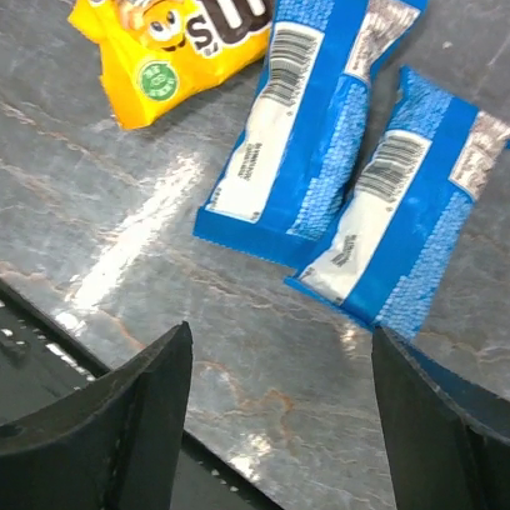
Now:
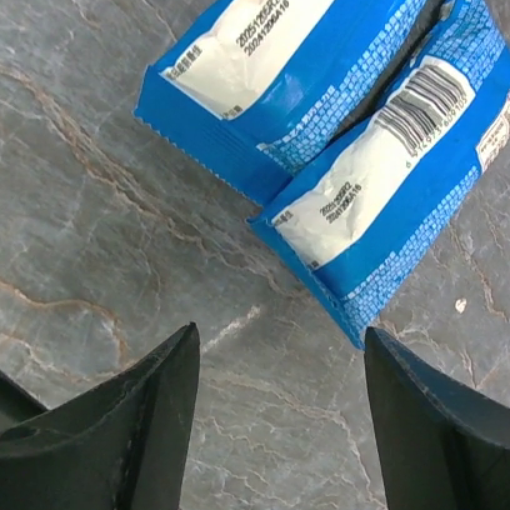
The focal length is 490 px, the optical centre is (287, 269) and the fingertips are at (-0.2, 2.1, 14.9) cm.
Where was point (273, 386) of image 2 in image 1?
[365, 413]
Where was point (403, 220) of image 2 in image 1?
[402, 250]
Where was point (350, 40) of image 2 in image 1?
[314, 147]
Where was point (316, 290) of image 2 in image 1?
[354, 321]
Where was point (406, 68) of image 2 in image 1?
[378, 144]
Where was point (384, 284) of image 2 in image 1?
[408, 303]
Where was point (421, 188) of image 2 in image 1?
[409, 222]
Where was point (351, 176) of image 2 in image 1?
[349, 230]
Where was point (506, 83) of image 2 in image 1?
[465, 122]
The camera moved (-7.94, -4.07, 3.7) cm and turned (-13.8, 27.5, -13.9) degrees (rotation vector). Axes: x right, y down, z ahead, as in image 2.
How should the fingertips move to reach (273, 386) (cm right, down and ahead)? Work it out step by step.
Same point in image 1: (365, 413)
Lens distortion: small
With the camera's turn undone = (365, 413) rotated by (13.8, -27.5, 13.9) degrees = (103, 279)
Shift in x = 103 - 273 = -170 px
Pixels from centre = 103 - 287 = -184 px
Depth = (focal length · move right - pixels from centre · move ahead) / shift = (490 · (-7.94) - (-184) · 3.7) / (-170) = (-3890.6 - (-680.8)) / (-170) = -3209.8 / (-170) = 18.9 cm
Right of the camera = (x - centre x) · depth / focal length = (273 - 287) · 18.9 / 490 = -0.5 cm
Down from the camera = (y - centre y) · depth / focal length = (386 - 269) · 18.9 / 490 = 4.5 cm
Offset = (right, down, depth) - fingertips = (-0.5, 4.5, 18.9) - (-0.2, 2.1, 14.9) = (-0.3, 2.4, 4.0) cm
Between the fingers? no
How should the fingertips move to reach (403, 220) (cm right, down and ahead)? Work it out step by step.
Same point in image 1: (402, 250)
Lens distortion: small
With the camera's turn undone = (402, 250) rotated by (13.8, -27.5, 13.9) degrees = (180, 127)
Shift in x = 180 - 403 = -223 px
Pixels from centre = 180 - 287 = -107 px
Depth = (focal length · move right - pixels from centre · move ahead) / shift = (490 · (-7.94) - (-107) · 3.7) / (-223) = (-3890.6 - (-395.9)) / (-223) = -3494.7 / (-223) = 15.7 cm
Right of the camera = (x - centre x) · depth / focal length = (403 - 287) · 15.7 / 490 = 3.7 cm
Down from the camera = (y - centre y) · depth / focal length = (220 - 269) · 15.7 / 490 = -1.6 cm
Offset = (right, down, depth) - fingertips = (3.7, -1.6, 15.7) - (-0.2, 2.1, 14.9) = (3.9, -3.7, 0.8) cm
Between the fingers? no
